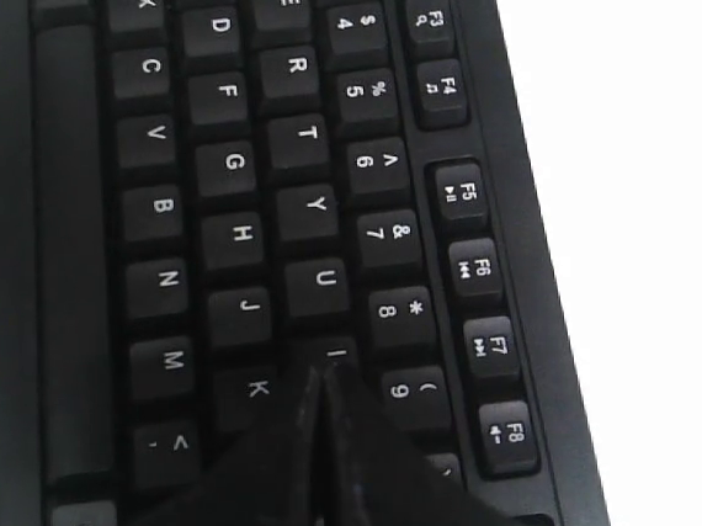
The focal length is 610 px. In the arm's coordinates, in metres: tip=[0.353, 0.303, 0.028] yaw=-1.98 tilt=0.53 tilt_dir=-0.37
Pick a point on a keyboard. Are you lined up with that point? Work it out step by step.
Keyboard: at (228, 191)
Going straight down, the gripper lands at: (319, 432)
Error right in the image ≈ -0.024 m
Error up in the image ≈ 0.057 m
Image right, in the arm's axes = (cos(yaw), sin(yaw)) = (cos(-1.98), sin(-1.98)) = (-0.398, -0.917)
Image up, in the arm's axes = (-sin(yaw), cos(yaw)) = (0.917, -0.398)
Move = error right * image right + error up * image up = -0.024 * (-0.398, -0.917) + 0.057 * (0.917, -0.398) = (0.062, -0.001) m
New position = tip + move = (0.353, 0.303) + (0.062, -0.001) = (0.415, 0.302) m
Length of the move = sqrt(0.062^2 + (-0.001)^2) = 0.062 m
Lined up (within 0.02 m)? 0.062 >= 0.02, so no
